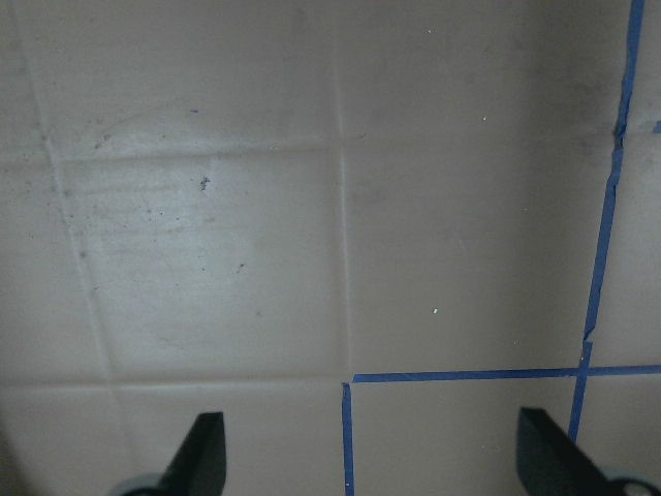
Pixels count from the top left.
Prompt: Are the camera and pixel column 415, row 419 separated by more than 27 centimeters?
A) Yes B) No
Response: A

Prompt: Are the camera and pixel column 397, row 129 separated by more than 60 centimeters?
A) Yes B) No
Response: B

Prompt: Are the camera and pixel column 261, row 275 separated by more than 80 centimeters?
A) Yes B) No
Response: B

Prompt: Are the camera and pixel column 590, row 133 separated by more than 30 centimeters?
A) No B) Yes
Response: B

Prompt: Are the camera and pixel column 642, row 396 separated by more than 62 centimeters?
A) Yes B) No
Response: B

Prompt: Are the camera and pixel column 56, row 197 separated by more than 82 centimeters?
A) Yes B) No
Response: B

